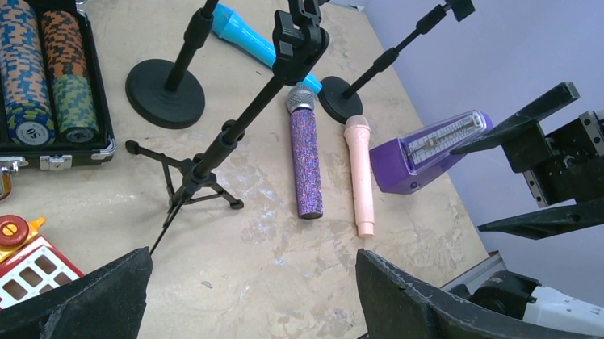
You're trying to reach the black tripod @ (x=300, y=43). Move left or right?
Right
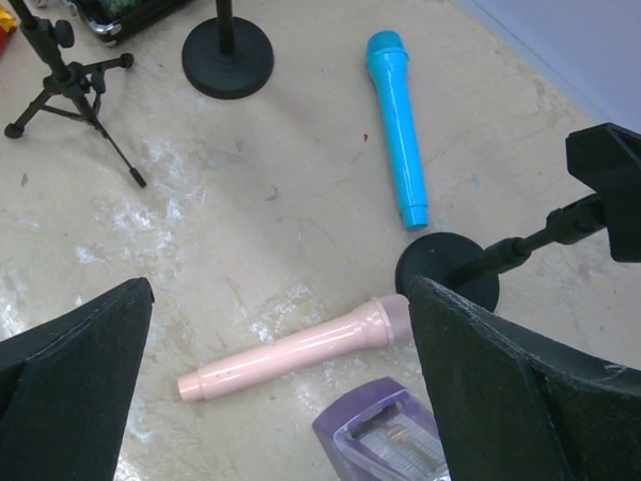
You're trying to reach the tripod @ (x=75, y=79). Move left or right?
Left
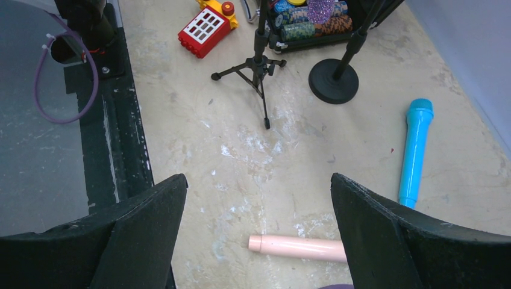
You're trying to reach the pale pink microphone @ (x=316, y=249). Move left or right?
Right
